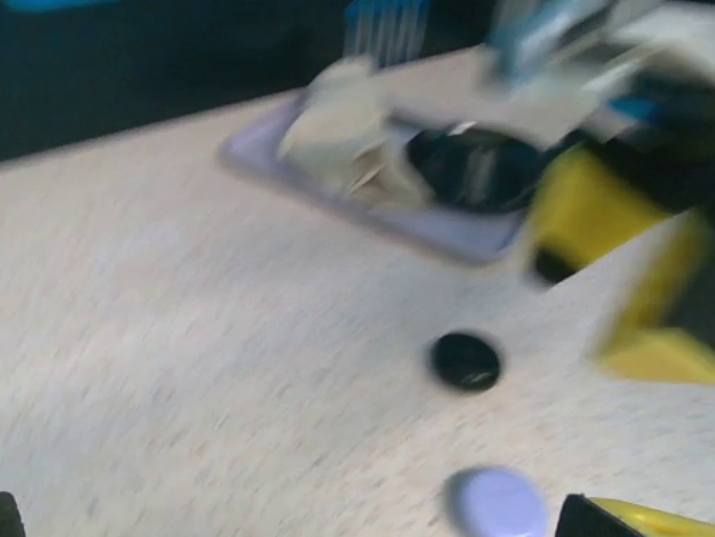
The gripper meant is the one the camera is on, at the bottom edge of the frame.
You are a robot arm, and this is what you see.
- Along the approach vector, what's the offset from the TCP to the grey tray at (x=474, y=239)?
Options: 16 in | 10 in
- 16 in
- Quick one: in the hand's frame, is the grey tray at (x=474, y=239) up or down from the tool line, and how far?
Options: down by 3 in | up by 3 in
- down by 3 in
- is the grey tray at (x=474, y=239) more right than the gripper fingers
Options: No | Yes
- Yes
